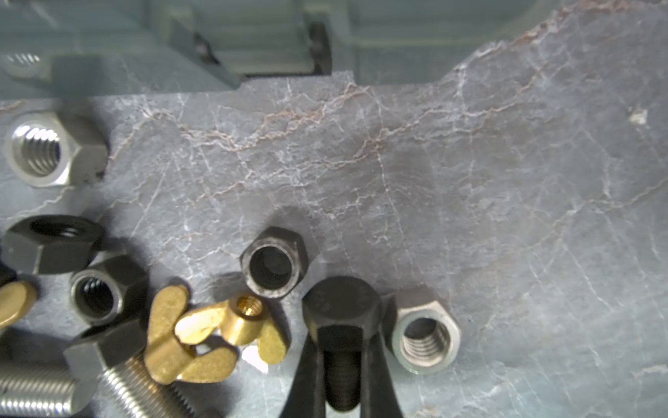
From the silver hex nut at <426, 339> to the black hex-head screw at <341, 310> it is 1.6 inches.
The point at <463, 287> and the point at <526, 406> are 2.1 inches apart.
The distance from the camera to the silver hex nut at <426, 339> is 3.8 inches.
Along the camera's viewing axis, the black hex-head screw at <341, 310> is 3.1 inches out.
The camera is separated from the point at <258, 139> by 3.5 inches.
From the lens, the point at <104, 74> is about 3.5 inches away.
